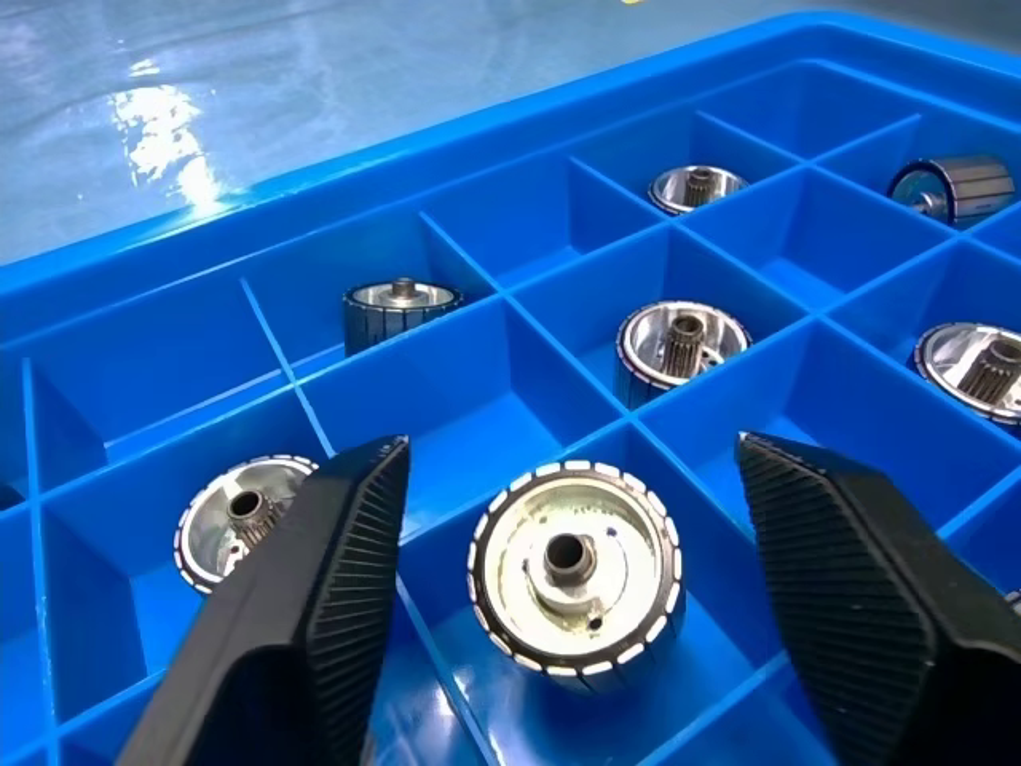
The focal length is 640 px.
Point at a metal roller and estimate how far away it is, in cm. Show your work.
Location: (576, 581)
Endpoints: (499, 494), (659, 654)
Size in pixels = √((659 − 499)² + (654 − 494)²) = 226 px
Physical size ≈ 4.0 cm
Distance = focal length × physical size ÷ size in pixels = 640 × 4.0 ÷ 226 = 11.3 cm
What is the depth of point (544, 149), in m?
0.20
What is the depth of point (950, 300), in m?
0.17
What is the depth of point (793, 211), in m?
0.20
